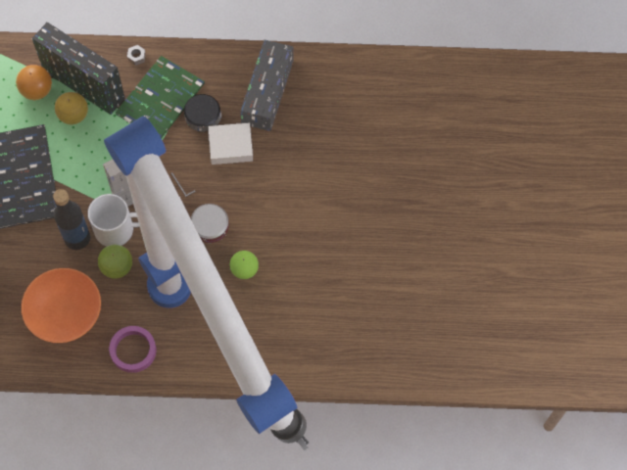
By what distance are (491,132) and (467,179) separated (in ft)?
0.446

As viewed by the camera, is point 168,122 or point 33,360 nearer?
point 33,360

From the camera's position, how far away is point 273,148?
10.077ft

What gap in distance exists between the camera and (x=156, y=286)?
2790 millimetres

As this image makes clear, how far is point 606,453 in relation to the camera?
11.279ft

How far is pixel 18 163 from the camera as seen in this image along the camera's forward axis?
3036 mm

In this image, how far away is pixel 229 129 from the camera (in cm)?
305.3

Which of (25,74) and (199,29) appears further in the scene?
(199,29)

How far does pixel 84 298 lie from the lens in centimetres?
291.3

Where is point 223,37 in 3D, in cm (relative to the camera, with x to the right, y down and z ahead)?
(-26.4, -58.2, 389.6)

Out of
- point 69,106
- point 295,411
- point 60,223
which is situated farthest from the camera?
point 69,106

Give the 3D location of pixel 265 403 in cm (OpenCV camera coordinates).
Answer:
(-8.3, 29.0, 226.6)

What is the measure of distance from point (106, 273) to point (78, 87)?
472 mm

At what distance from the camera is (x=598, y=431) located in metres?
3.460

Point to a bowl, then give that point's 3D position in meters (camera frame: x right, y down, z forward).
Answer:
(61, 305), at (-0.556, 0.154, 2.913)

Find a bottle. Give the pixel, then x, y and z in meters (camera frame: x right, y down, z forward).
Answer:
(71, 221), at (-0.519, -0.028, 2.833)

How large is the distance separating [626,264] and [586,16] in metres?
1.213

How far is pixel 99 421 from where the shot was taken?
3450mm

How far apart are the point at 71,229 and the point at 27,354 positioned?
28.9 cm
